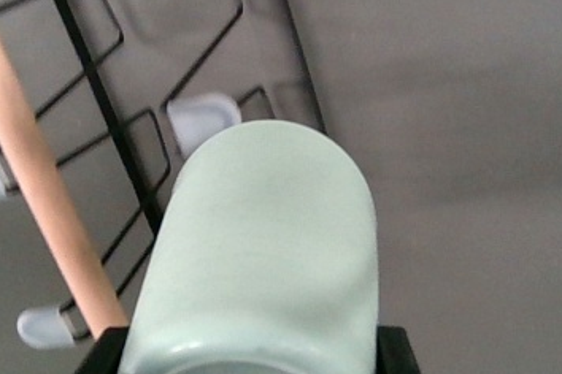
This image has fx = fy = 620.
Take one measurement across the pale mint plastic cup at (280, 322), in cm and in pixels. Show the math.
True span ≈ 5.4 cm
Edge pixels: (132, 320), (375, 324)
Span in the image = sqrt((375 - 132)^2 + (324 - 320)^2) = 243 px
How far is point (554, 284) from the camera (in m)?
0.400
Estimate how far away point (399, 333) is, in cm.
15.2
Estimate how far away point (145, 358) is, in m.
0.123
